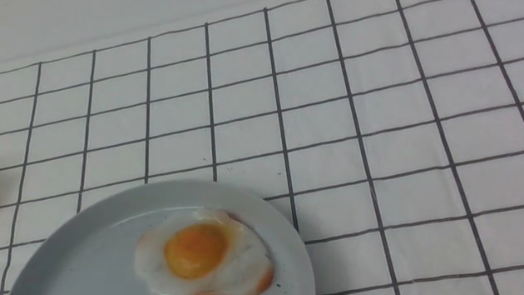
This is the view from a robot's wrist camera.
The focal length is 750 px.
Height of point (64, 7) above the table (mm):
37
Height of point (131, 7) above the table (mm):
22
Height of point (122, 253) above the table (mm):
0
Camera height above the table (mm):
355
